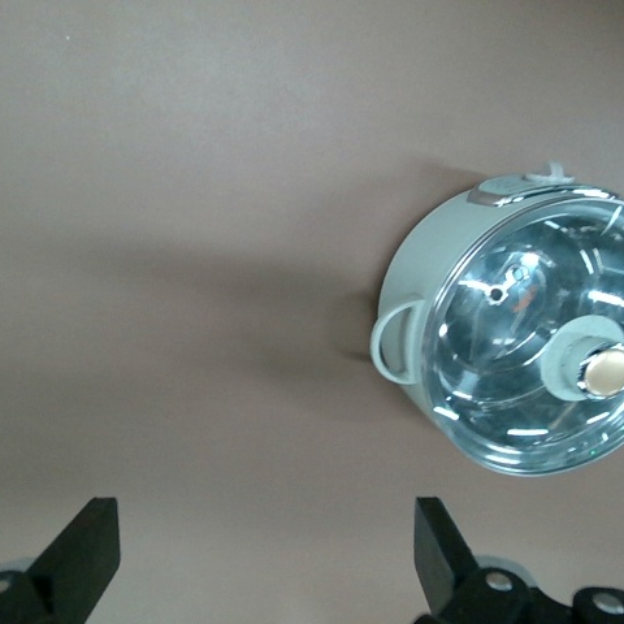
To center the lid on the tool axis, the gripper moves 0.201 metres to the right and 0.035 metres up.
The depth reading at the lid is 0.367 metres.
